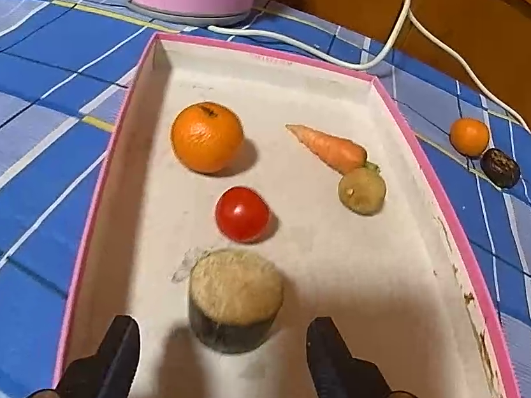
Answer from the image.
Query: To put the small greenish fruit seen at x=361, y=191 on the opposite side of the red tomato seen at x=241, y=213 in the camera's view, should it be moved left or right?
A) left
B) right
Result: A
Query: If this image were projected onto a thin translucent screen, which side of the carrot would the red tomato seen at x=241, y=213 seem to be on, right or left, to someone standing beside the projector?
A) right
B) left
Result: B
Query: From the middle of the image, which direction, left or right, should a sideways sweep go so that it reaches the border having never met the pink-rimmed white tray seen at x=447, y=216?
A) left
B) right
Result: A
